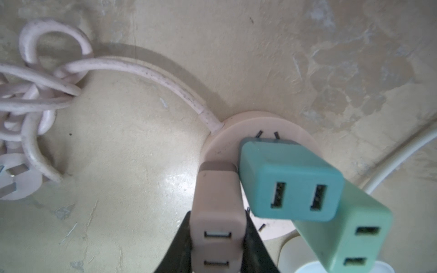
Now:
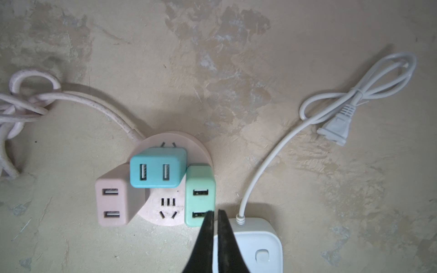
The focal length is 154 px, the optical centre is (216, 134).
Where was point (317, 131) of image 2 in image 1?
out of view
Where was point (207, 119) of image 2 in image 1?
[307, 107]
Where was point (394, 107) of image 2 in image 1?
out of view
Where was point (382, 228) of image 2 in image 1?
out of view
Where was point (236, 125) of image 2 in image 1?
[348, 117]
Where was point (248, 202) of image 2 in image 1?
hidden
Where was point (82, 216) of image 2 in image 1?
[135, 223]
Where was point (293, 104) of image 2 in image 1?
out of view
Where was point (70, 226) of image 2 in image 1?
[122, 232]
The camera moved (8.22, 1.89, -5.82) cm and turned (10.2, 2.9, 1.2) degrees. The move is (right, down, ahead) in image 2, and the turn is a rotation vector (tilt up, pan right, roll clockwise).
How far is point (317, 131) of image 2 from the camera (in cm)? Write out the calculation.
Same point in image 1: out of view, so can't triangulate
Depth ≈ 19.7 cm
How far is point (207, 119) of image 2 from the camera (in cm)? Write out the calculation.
Same point in image 1: (307, 107)
Lens distortion: small
With the camera's turn undone = (307, 107) rotated by (-10.2, -2.9, -1.2) degrees = (295, 133)
Parallax in x = 295 - 207 = 88 px
Pixels from centre = 295 - 216 = 79 px
Depth = (focal length * move right - pixels from centre * move ahead) / parallax = (154 * 8.22 - 79 * (-5.82)) / 88 = (1265.88 - (-459.78)) / 88 = 1725.66 / 88 = 19.6 cm
